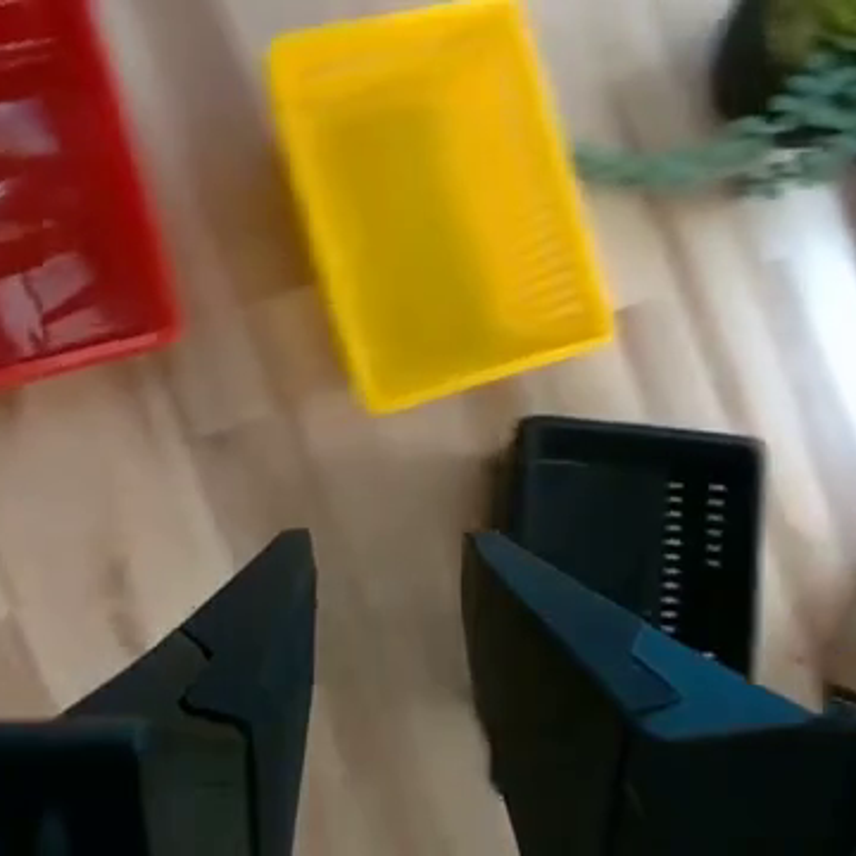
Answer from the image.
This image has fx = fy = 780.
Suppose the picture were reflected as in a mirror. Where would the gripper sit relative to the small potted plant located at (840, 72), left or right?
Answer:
right
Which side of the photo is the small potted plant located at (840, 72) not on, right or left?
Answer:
left
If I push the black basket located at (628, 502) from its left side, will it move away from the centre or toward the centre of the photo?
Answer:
away from the centre
